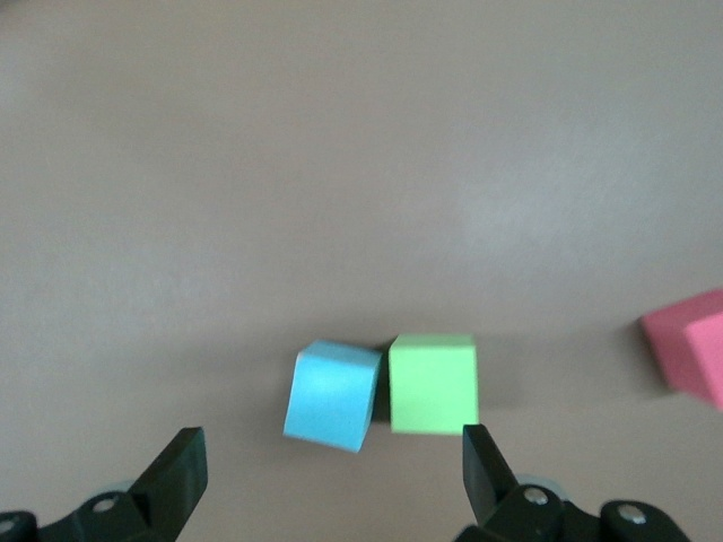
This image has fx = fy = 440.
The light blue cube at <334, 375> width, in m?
~0.061m
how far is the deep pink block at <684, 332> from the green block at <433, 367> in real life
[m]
~0.168m
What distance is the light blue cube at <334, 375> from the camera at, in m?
~0.316m
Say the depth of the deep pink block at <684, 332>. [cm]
~28.8cm
